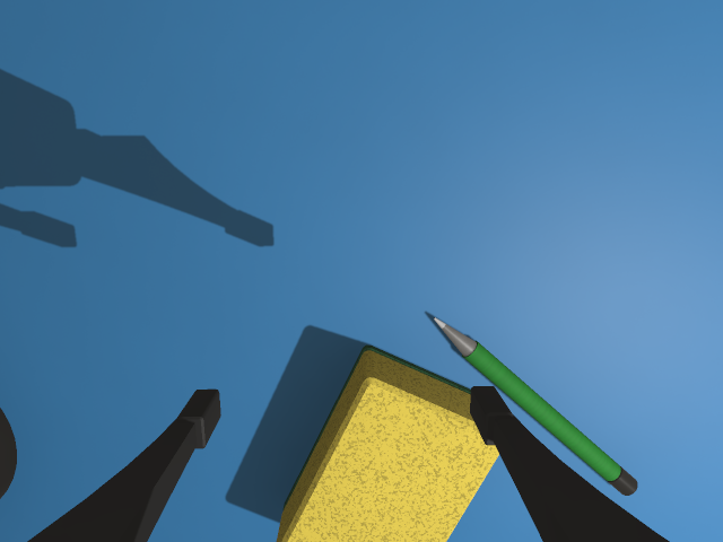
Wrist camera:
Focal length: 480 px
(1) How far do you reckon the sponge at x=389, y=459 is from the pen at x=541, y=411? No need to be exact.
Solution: 8 cm
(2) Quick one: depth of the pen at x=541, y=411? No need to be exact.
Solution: 23 cm
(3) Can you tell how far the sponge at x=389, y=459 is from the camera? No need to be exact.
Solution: 20 cm
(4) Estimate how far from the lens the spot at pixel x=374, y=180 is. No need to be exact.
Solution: 21 cm
